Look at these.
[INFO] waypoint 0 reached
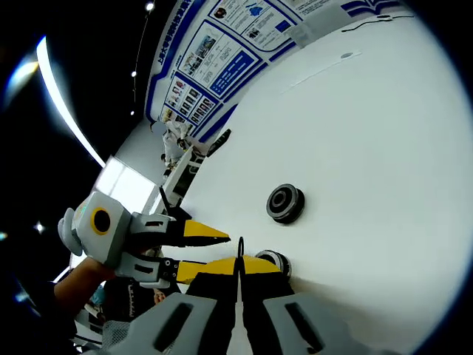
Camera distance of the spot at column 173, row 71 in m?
2.16 m

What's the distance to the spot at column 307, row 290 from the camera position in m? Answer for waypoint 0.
0.10 m

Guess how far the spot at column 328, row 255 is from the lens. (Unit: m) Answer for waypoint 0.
0.11 m

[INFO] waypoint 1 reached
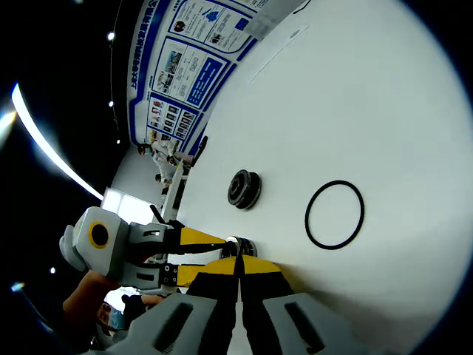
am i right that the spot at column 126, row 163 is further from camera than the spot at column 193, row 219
Yes

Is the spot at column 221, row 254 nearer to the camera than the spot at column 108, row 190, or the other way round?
The spot at column 221, row 254

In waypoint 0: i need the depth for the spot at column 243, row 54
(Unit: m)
1.65 m

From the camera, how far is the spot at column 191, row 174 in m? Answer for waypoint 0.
2.18 m

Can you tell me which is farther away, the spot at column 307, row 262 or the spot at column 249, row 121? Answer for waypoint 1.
The spot at column 249, row 121

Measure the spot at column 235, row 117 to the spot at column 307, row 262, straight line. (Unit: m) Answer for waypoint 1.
0.35 m

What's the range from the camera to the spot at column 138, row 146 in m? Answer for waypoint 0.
3.55 m

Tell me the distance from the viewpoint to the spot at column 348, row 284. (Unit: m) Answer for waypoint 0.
0.08 m

